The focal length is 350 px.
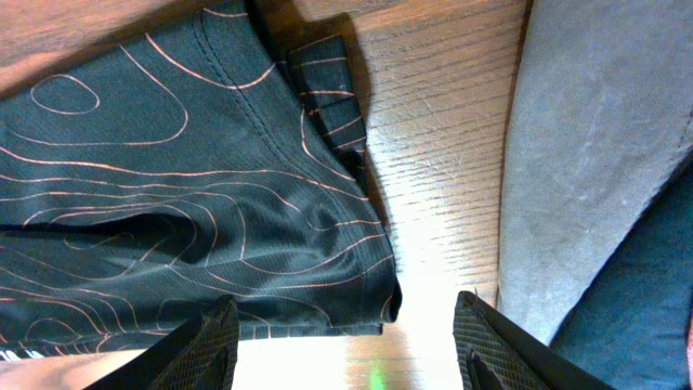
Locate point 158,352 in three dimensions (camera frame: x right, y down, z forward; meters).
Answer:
(-0.035, 0.030, 0.065)

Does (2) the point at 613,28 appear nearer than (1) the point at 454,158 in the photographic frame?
Yes

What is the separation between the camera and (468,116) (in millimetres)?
137

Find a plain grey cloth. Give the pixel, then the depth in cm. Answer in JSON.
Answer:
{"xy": [585, 163], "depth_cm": 13.5}

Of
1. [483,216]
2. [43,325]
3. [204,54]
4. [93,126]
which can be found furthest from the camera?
[43,325]

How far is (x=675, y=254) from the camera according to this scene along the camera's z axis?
0.136 m

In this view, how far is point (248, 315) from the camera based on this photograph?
0.210m

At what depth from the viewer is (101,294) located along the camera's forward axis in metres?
0.210

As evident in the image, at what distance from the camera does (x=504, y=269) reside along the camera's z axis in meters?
0.179

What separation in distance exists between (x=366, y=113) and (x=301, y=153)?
1.24 inches

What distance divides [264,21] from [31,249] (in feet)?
0.536

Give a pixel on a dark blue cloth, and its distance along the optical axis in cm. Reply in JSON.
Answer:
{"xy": [650, 315], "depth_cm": 15.0}

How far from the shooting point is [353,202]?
0.489ft

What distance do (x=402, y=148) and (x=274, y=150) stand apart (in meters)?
0.054

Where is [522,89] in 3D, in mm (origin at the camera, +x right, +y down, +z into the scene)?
(64, -37, 124)

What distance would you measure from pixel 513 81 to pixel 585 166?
4.5 cm

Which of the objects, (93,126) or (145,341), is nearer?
(93,126)

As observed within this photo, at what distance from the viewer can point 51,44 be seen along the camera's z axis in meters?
0.122

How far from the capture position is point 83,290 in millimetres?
205
